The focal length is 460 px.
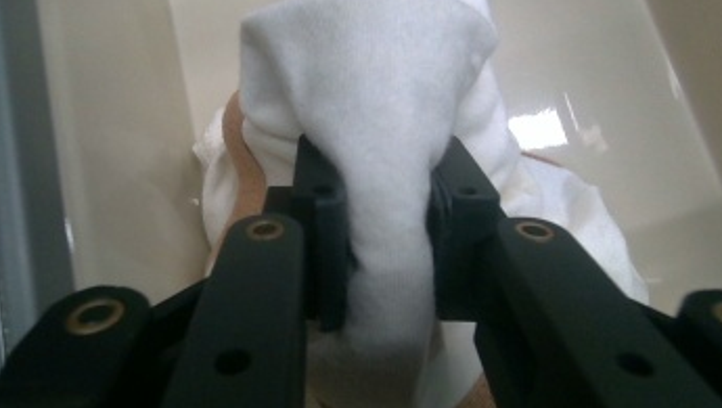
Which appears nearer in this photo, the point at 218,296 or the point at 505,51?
the point at 218,296

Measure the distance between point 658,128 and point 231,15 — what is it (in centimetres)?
15.9

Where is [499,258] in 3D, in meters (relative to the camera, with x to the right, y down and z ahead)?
(0.023, 0.009, 0.076)

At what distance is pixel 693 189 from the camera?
161 mm

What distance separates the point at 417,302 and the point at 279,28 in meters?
0.059

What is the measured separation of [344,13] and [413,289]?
5.3cm

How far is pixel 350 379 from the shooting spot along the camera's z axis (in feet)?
0.294

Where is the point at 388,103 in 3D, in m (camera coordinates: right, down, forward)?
(0.005, -0.019, 0.085)

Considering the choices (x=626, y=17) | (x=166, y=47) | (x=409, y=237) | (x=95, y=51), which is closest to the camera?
(x=409, y=237)

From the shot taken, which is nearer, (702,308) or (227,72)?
(702,308)

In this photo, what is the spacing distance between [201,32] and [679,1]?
16.9cm

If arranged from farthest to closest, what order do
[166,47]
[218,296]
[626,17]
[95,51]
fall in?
1. [626,17]
2. [166,47]
3. [95,51]
4. [218,296]

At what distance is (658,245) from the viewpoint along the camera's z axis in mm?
157

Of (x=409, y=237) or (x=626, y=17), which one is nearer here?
(x=409, y=237)

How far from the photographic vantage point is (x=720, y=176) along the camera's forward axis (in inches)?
6.32

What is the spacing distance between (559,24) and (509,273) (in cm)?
13.6

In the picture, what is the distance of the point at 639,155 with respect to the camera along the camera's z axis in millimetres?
162

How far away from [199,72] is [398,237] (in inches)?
4.53

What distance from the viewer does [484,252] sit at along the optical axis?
8.0 cm

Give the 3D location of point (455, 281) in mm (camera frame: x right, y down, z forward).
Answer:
(17, 14, 84)

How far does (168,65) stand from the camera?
149mm

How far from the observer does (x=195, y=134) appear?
15.7 centimetres

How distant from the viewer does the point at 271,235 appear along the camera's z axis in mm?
76
